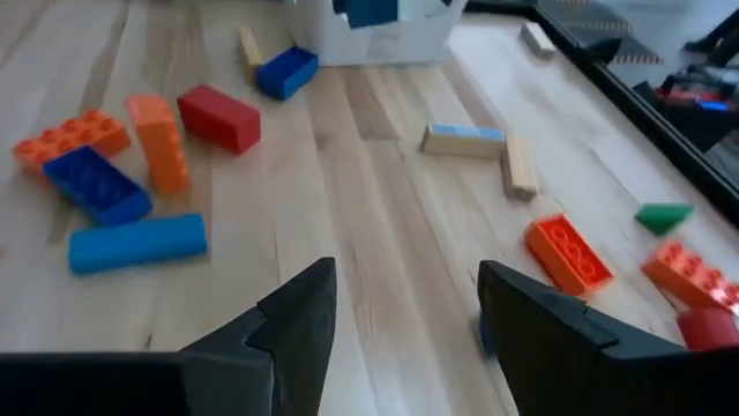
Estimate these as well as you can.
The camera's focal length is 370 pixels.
Dragging a cursor across the photo from the right edge to the left edge, which would it pass first, the blue brick at (289, 71) or the blue block at (88, 179)?

the blue brick

Seen from in front of a backlit sign showing this photo, does the blue block at (88, 179) appear to the right or left of the blue brick at (289, 71)?

left

If someone wrongly assumed the blue brick at (289, 71) and the blue block at (88, 179) were equally far from the camera, would they overestimate or underestimate how big the blue block at (88, 179) is compared with the blue brick at (289, 71)?

overestimate

Using a depth slice that isolates whichever of the blue block at (88, 179) and the blue brick at (289, 71) is nearer, would the slice exclude the blue brick at (289, 71)?

yes

